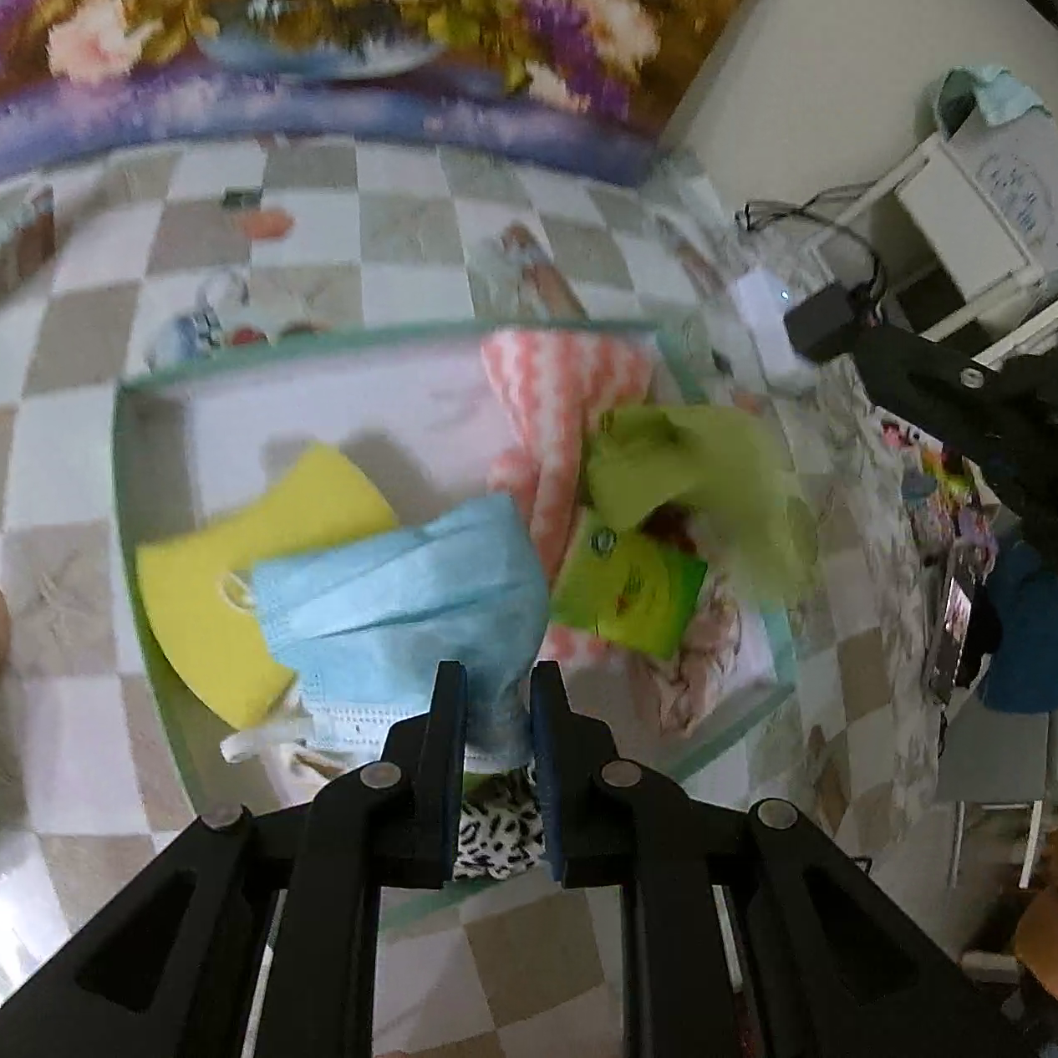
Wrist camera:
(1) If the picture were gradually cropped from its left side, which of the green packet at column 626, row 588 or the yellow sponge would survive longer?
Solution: The green packet.
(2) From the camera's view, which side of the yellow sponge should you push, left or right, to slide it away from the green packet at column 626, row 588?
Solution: Right.
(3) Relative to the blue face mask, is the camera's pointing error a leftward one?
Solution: No.
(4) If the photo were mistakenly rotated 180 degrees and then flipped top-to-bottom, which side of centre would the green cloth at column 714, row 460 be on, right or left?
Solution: Left.
